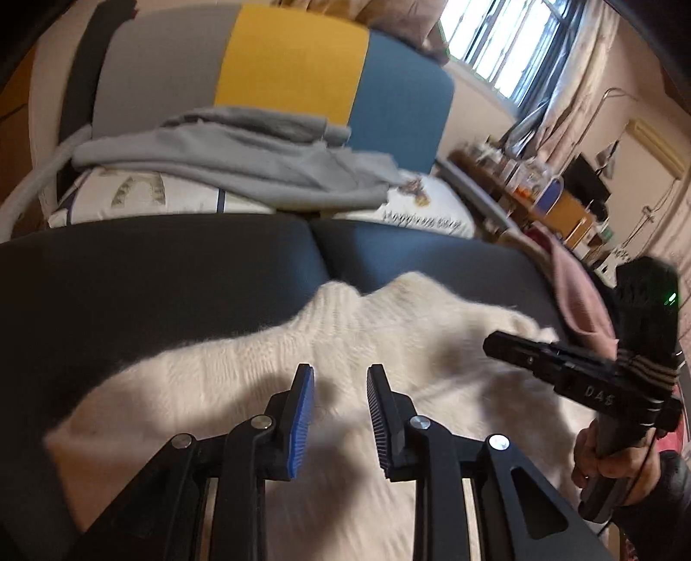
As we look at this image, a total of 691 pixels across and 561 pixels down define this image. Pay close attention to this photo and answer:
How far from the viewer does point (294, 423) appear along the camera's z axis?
0.256ft

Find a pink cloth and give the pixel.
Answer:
[575,294]

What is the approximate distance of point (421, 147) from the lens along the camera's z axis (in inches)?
30.95

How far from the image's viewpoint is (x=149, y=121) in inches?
17.50

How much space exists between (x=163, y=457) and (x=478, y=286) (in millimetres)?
375

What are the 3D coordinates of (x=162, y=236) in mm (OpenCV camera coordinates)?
(-163, -59, 201)

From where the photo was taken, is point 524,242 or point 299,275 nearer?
point 299,275

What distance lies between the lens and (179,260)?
192 mm

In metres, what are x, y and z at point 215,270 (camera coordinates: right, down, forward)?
(-0.101, -0.024, 0.199)

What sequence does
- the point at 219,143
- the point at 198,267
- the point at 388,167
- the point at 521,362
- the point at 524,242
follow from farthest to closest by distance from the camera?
1. the point at 388,167
2. the point at 524,242
3. the point at 219,143
4. the point at 198,267
5. the point at 521,362

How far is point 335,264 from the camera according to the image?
0.836ft

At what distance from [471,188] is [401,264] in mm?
695

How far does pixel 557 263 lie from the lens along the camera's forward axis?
44.7cm

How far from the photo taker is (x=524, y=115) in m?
1.054

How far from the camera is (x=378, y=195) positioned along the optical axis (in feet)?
1.846

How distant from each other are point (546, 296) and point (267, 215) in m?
0.541

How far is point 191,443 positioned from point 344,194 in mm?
548

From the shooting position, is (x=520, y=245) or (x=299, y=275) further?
(x=520, y=245)
